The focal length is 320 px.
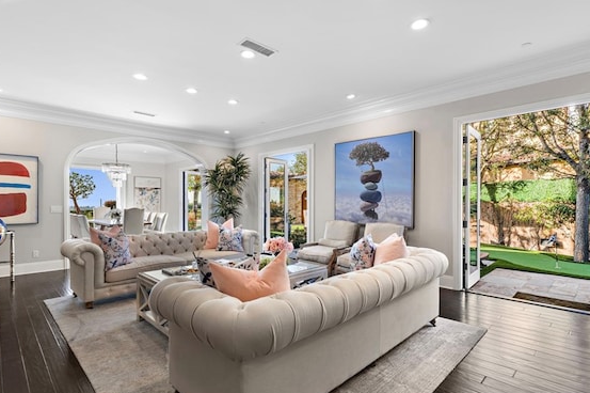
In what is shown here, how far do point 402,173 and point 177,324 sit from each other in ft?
13.6

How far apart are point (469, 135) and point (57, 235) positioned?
7.05 metres

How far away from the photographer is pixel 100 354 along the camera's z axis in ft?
8.32

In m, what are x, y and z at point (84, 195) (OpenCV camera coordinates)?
(-6.54, 0.00, 9.78)

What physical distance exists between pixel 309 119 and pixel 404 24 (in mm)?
3356

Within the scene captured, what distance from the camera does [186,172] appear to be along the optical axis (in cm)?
1095

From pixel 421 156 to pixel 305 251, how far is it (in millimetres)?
2312

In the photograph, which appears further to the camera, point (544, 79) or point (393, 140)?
point (393, 140)

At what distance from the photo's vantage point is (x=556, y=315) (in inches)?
138

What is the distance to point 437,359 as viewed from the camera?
2464mm

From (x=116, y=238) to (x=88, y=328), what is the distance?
1.21m

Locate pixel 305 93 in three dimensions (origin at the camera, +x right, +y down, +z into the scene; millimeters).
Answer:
(158, -1543, 4845)

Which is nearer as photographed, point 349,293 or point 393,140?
point 349,293

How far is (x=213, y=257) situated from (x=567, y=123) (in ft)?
24.6

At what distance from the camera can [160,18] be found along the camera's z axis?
2853mm

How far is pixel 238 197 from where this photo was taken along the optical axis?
784cm

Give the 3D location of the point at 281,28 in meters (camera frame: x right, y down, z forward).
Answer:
(-0.13, -1.56, 3.02)

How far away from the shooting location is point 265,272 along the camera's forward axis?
1880mm

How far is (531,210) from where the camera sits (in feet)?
26.5

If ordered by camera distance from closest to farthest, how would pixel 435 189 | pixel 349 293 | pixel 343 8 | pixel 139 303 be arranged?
pixel 349 293
pixel 343 8
pixel 139 303
pixel 435 189

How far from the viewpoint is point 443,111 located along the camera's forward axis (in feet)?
15.2

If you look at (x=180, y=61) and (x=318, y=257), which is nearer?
(x=180, y=61)

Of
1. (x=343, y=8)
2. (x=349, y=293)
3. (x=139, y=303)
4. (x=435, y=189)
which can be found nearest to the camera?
(x=349, y=293)
